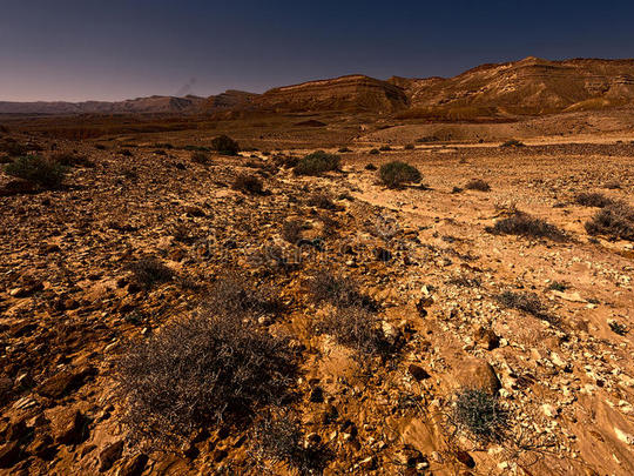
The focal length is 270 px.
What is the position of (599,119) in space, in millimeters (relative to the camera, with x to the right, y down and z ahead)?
(41178, -17278, 36897)

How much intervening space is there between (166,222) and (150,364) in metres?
5.85

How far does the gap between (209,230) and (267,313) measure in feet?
13.5

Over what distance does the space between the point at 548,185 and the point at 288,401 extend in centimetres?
1673

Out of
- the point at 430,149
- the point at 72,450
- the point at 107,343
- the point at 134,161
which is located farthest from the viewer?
the point at 430,149

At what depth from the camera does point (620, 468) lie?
246cm

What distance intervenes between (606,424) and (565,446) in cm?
63

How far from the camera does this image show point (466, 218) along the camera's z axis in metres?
9.83

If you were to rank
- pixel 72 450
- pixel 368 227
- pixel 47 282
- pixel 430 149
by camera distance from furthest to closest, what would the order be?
pixel 430 149
pixel 368 227
pixel 47 282
pixel 72 450

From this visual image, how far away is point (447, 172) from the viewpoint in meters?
18.9

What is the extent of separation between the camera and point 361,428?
2904 millimetres

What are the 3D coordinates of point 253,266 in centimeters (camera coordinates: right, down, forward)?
(-137, 61, 594)

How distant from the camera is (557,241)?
7.22 meters

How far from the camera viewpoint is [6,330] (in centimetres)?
395

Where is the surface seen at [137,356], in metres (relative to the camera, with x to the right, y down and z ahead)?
(-2.09, 1.39, 3.27)

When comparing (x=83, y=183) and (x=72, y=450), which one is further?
(x=83, y=183)

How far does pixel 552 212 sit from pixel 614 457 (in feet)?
32.6

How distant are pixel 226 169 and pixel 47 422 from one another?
16315 mm

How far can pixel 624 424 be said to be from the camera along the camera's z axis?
2740 millimetres

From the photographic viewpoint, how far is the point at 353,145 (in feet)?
133

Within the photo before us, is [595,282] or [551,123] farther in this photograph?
[551,123]

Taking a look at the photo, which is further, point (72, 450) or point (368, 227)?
point (368, 227)

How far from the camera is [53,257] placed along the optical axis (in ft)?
19.1
